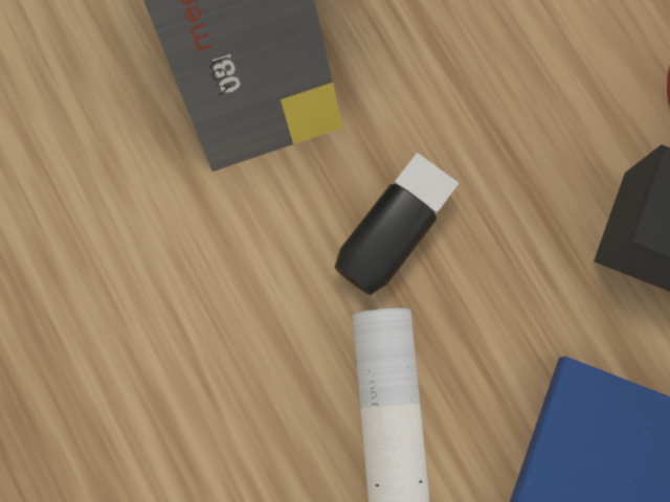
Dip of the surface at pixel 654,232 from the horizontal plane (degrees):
0
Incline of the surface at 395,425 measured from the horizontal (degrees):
2
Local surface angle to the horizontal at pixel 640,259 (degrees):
90
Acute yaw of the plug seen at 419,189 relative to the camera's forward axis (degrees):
36
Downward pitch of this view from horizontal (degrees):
80
